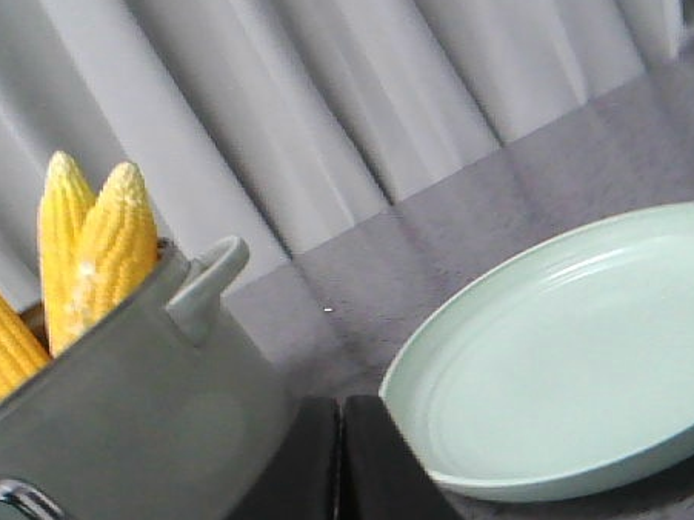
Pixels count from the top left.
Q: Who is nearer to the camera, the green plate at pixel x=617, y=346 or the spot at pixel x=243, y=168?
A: green plate at pixel x=617, y=346
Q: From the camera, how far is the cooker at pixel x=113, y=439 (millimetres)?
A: 316
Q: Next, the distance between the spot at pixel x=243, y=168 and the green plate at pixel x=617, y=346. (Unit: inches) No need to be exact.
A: 21
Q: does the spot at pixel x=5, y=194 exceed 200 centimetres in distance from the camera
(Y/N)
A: N
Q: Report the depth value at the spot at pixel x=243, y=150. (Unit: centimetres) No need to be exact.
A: 80
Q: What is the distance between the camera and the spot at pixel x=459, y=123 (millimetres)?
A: 767
